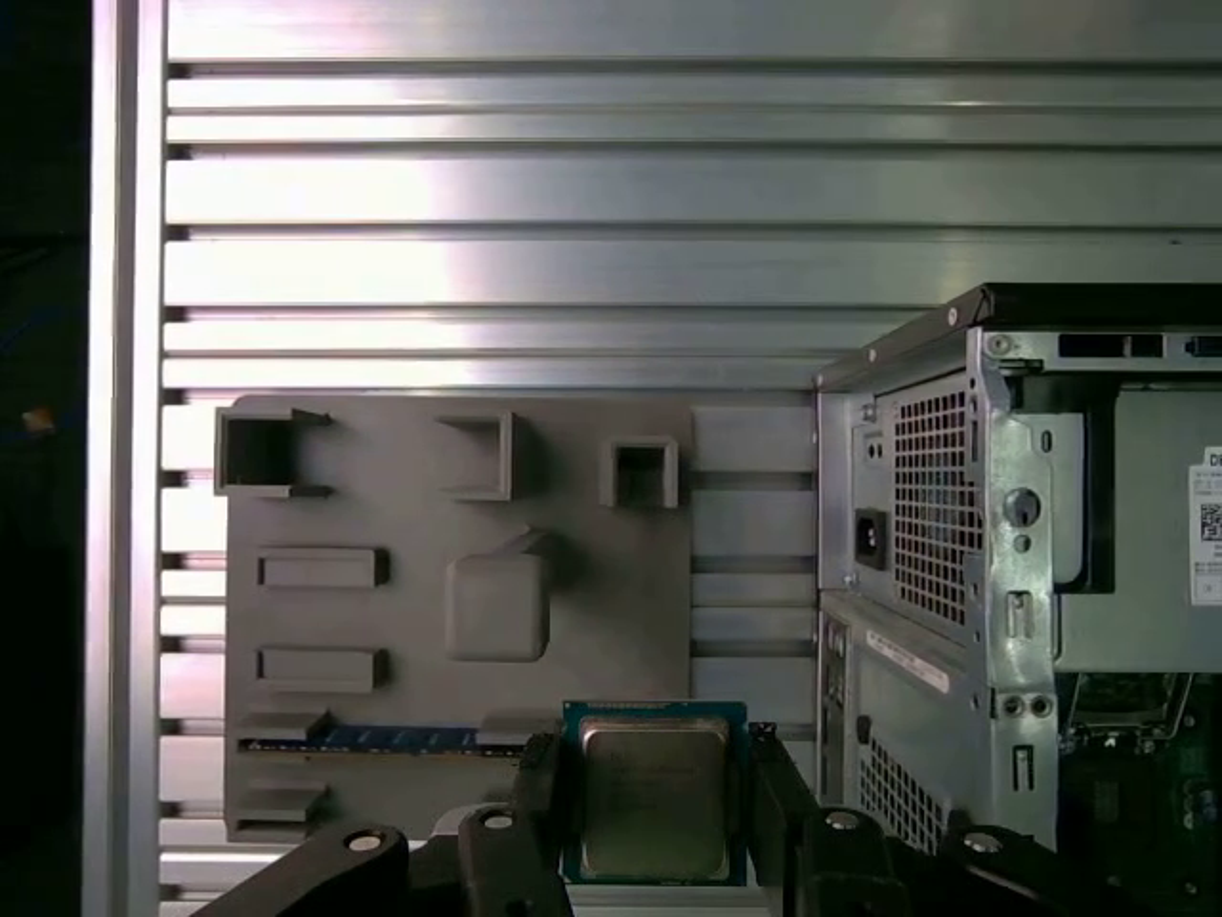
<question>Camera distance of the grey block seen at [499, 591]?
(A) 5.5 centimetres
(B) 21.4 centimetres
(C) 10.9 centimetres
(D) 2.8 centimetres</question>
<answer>(B) 21.4 centimetres</answer>
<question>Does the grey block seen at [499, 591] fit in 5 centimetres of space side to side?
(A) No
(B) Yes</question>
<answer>(B) Yes</answer>
